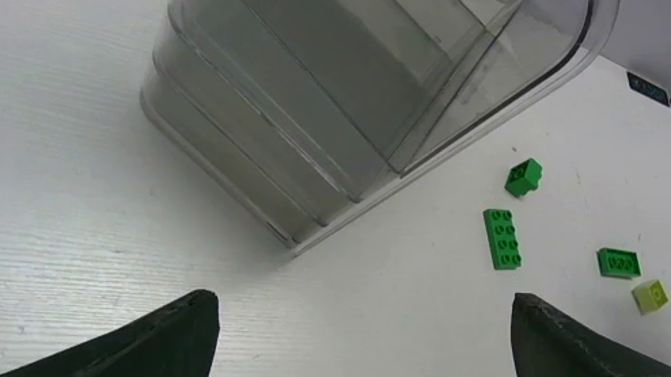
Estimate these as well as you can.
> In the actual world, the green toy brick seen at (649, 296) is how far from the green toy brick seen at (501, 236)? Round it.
The distance from the green toy brick seen at (649, 296) to the green toy brick seen at (501, 236) is 10 inches.
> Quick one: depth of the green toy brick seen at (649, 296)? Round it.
The green toy brick seen at (649, 296) appears at a camera distance of 26 inches.
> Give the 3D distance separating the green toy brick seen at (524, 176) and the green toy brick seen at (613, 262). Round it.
The real-world distance between the green toy brick seen at (524, 176) and the green toy brick seen at (613, 262) is approximately 7 inches.
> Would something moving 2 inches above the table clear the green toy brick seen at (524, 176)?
Yes.
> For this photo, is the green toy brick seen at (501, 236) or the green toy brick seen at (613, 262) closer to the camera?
Between the green toy brick seen at (501, 236) and the green toy brick seen at (613, 262), the one closer to the camera is the green toy brick seen at (501, 236).
